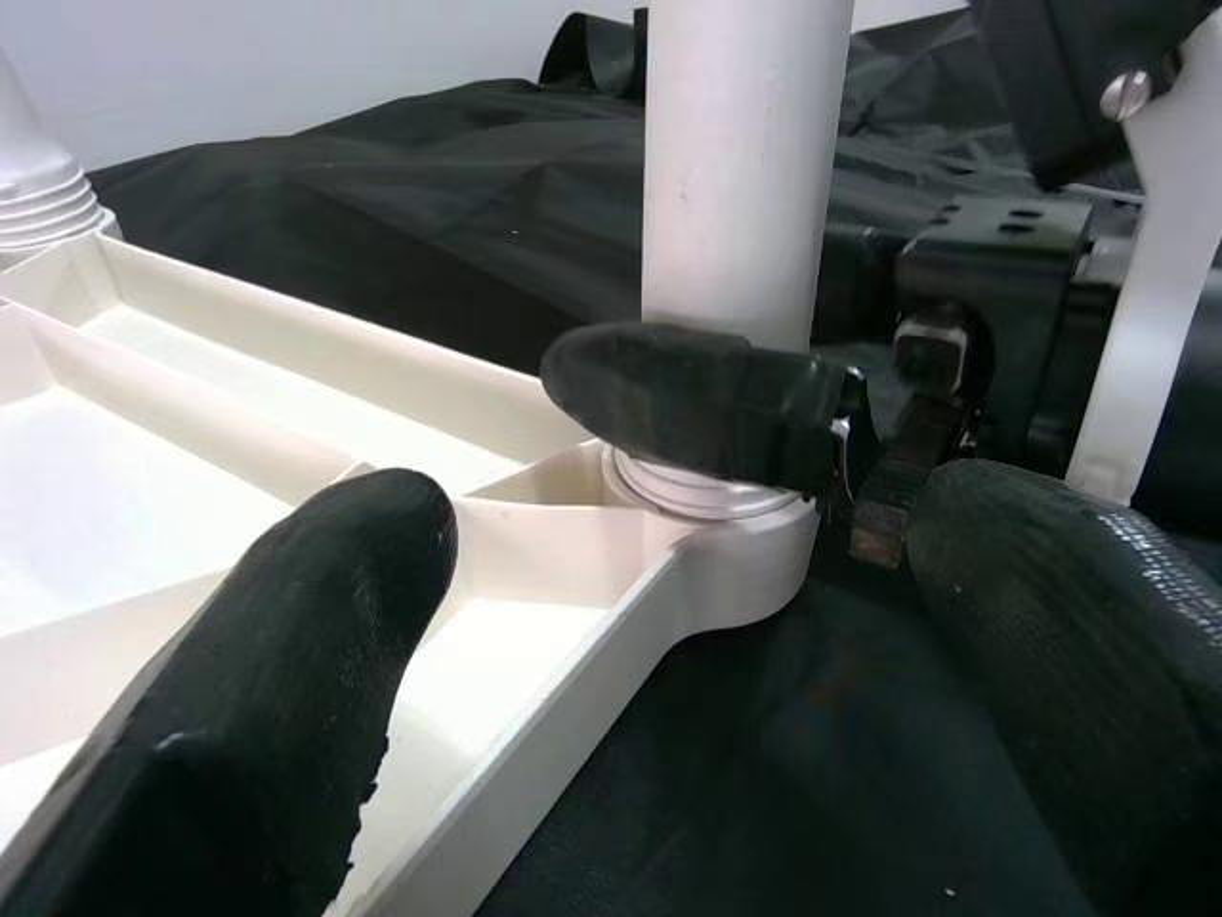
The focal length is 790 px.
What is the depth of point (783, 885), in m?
0.14
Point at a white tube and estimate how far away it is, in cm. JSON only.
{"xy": [745, 71], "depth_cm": 14.1}
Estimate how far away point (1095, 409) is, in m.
0.12
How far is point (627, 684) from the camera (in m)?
0.17
